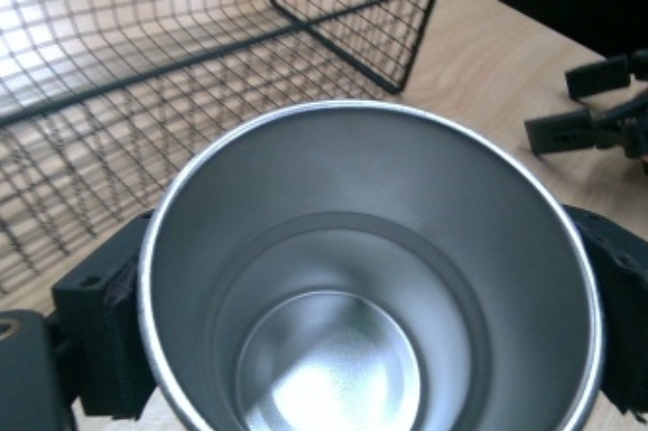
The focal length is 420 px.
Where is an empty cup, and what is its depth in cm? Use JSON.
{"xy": [335, 385], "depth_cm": 10.9}
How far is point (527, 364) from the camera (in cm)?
7.9
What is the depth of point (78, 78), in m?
0.254
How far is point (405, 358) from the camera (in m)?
0.113
